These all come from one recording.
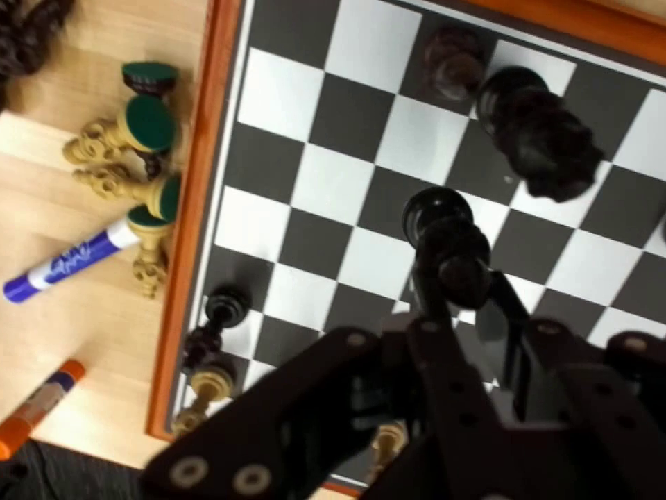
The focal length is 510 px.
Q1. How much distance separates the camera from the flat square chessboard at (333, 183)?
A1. 29.0 centimeters

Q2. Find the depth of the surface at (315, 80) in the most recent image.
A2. 26.7 centimeters

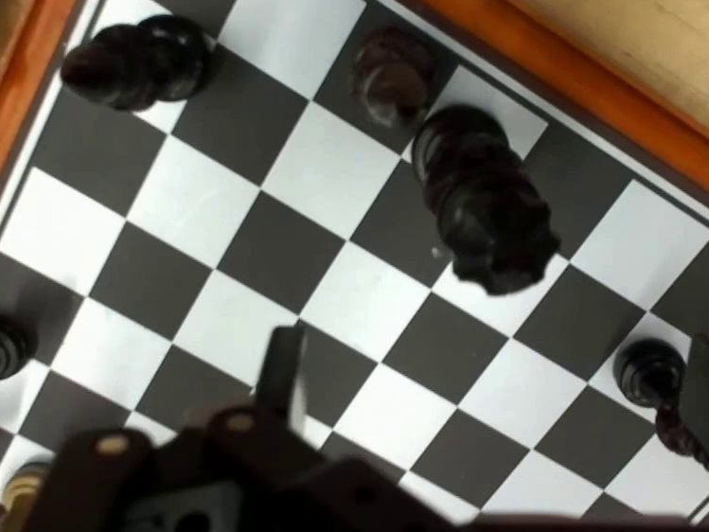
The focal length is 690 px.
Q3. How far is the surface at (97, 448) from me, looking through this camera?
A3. 10.4 centimeters

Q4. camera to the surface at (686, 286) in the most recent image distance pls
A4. 27.5 centimeters

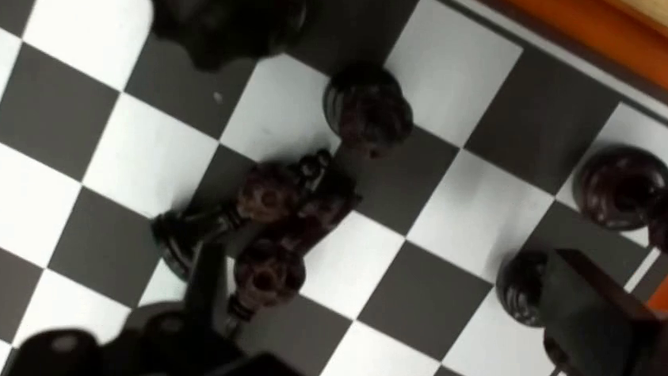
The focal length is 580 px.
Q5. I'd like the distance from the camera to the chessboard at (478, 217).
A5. 22.5 centimeters

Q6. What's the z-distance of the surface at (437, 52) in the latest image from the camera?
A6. 20.9 centimeters

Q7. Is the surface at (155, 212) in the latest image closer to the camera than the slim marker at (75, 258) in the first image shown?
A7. yes

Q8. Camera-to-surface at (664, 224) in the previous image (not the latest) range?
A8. 26.7 centimeters

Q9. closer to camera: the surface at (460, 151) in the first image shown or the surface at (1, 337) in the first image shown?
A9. the surface at (460, 151) in the first image shown

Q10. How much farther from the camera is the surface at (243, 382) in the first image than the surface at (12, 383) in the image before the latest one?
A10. 5.9 centimeters

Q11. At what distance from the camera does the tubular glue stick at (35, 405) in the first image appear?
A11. 36.6 centimeters

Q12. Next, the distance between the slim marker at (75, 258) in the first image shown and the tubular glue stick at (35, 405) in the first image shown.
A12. 11.0 centimeters

